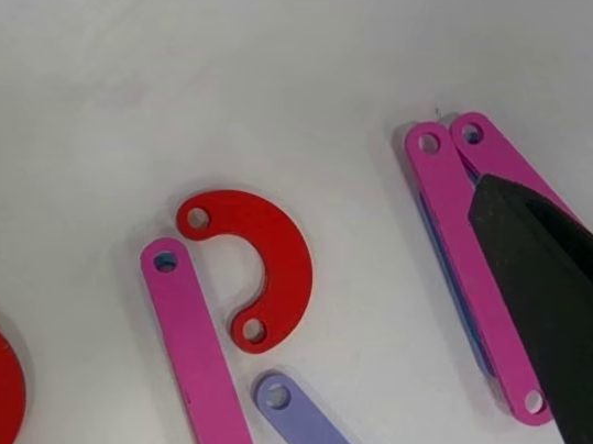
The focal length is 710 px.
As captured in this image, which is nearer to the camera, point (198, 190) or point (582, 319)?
point (582, 319)

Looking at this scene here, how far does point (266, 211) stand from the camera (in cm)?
29.7

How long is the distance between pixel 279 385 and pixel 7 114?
15.8 centimetres

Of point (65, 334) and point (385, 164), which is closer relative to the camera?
point (65, 334)

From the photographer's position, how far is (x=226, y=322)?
0.29 m

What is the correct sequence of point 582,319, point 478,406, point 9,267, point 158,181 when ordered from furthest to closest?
point 478,406
point 158,181
point 9,267
point 582,319

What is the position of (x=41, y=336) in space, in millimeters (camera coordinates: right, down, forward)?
(-101, 46, 269)

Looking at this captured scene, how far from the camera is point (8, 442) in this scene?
0.25 meters

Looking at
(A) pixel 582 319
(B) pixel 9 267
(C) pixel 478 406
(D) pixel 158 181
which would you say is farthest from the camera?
(C) pixel 478 406

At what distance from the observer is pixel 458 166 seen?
1.033ft

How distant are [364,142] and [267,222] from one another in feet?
0.19

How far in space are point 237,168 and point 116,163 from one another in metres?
0.05

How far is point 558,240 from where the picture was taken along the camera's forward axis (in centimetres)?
10.7

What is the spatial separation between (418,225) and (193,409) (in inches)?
4.88

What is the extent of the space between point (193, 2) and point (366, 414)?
0.19 metres

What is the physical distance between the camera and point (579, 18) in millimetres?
358

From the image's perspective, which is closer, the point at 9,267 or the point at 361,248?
the point at 9,267

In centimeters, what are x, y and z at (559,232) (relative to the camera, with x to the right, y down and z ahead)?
(3.6, 0.1, 10.8)

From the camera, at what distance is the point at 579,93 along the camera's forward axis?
35.1 centimetres

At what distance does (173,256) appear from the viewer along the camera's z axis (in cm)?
28.3

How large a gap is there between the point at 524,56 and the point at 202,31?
0.15 metres

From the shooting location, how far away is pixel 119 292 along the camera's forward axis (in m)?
0.28

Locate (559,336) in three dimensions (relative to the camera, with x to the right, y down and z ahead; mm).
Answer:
(34, 15, 104)
